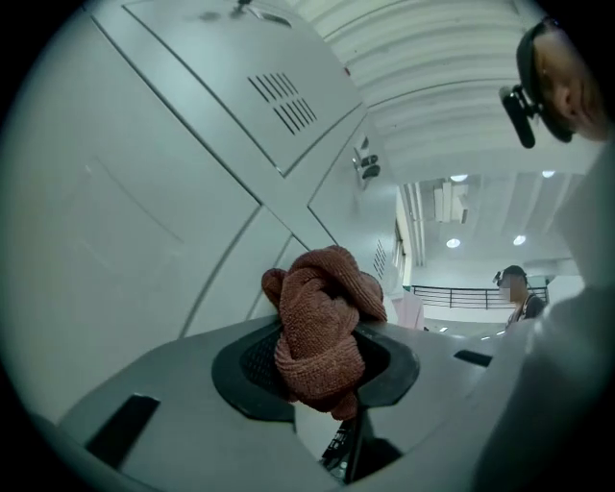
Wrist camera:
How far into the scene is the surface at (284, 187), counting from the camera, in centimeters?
10.5 cm
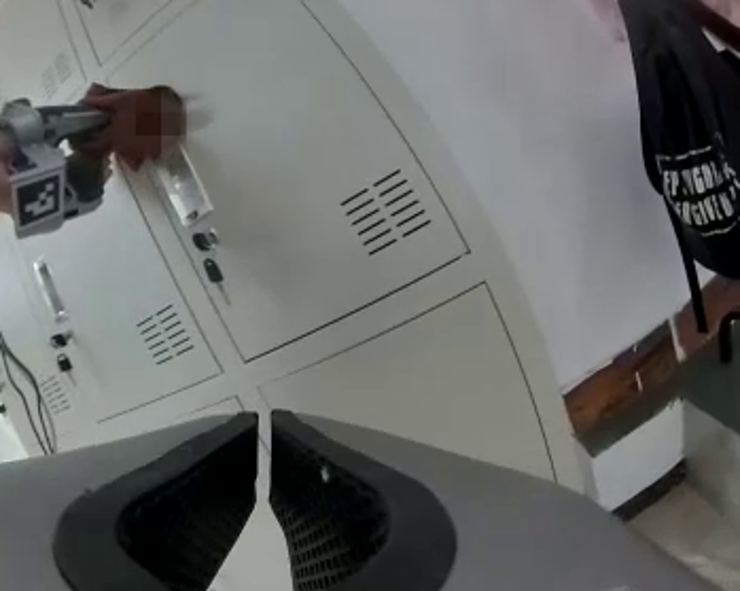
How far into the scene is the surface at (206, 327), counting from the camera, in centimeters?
32.6 cm
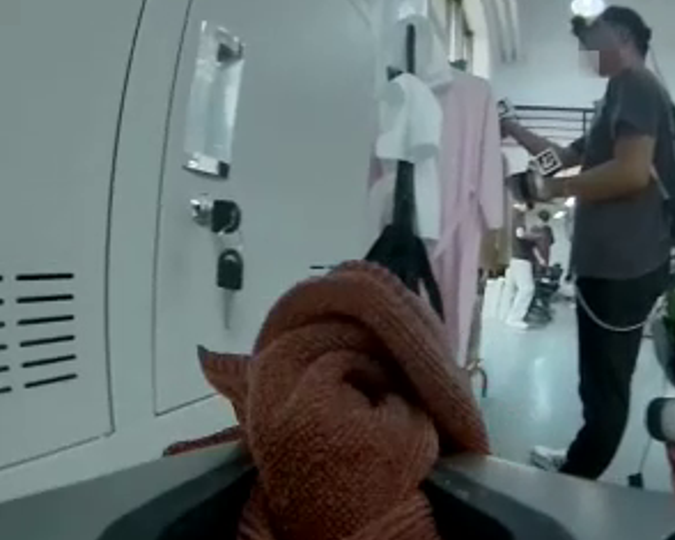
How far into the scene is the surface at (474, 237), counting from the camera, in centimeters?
99.3 cm
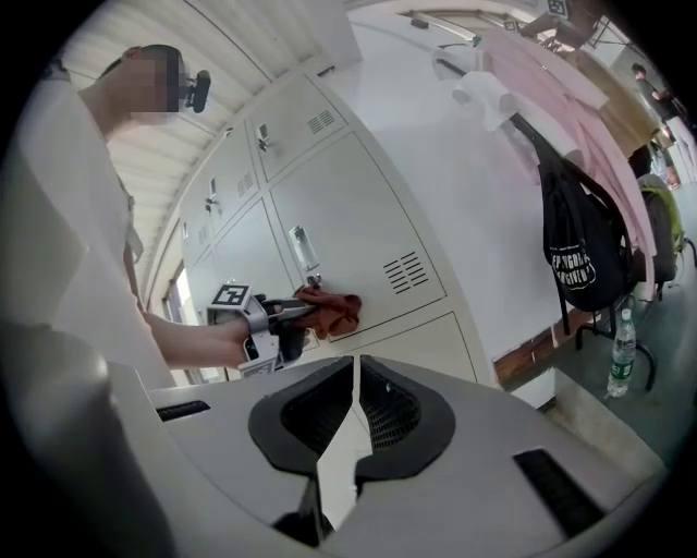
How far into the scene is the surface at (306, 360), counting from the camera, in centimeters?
37.0 cm
